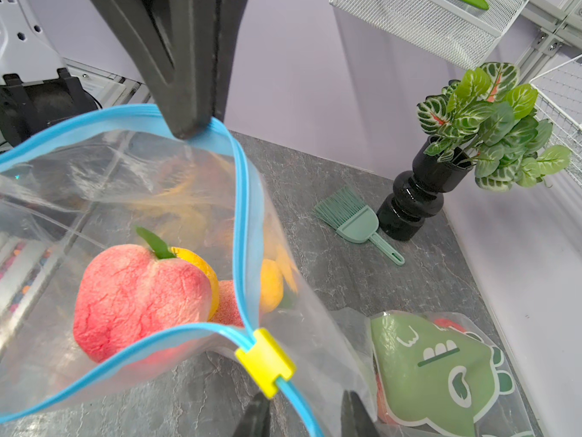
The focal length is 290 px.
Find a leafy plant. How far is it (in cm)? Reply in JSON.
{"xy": [478, 118], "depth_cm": 38.9}
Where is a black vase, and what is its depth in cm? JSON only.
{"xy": [413, 202], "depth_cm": 54.4}
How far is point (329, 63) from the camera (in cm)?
58.7
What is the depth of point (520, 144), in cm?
40.5
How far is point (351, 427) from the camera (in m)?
0.077
